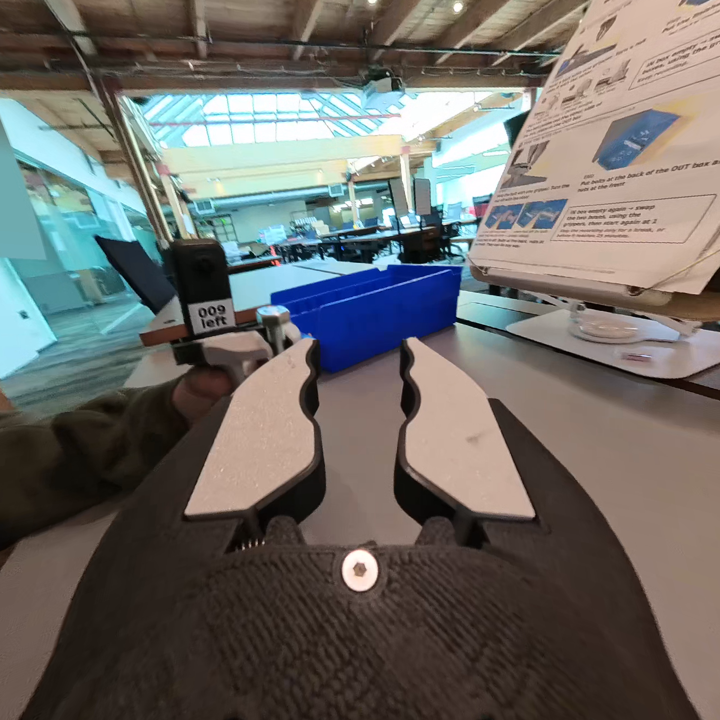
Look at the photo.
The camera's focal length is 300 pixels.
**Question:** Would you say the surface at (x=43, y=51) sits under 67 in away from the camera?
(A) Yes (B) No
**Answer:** (B)

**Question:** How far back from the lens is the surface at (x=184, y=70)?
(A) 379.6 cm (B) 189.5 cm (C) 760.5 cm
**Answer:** (A)

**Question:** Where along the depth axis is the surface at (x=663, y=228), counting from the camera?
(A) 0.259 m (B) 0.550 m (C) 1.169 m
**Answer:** (A)

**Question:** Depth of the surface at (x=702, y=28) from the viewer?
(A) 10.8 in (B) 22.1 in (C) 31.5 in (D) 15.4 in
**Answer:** (A)

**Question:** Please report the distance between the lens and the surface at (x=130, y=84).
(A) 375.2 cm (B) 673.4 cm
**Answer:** (A)

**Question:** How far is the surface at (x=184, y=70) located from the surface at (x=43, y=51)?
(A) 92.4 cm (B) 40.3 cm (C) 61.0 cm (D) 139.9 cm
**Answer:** (D)

